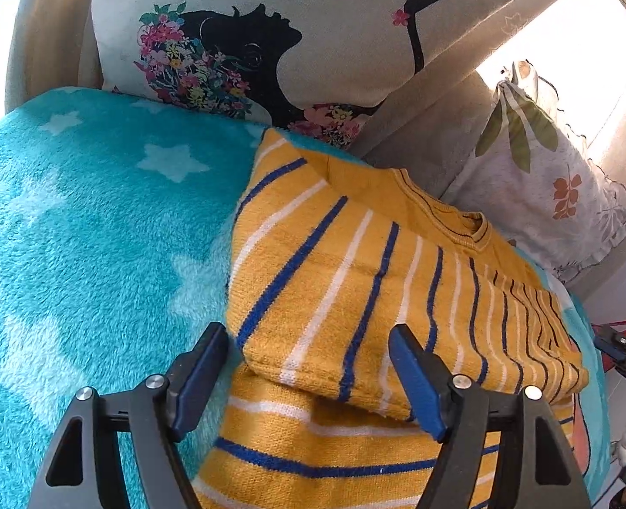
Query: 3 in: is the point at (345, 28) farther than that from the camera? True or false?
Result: true
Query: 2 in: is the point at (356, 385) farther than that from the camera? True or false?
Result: true
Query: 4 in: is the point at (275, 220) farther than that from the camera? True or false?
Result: true
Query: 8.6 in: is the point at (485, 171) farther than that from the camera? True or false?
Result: true
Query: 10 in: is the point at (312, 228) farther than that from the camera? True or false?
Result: false
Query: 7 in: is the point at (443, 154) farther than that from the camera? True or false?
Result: true
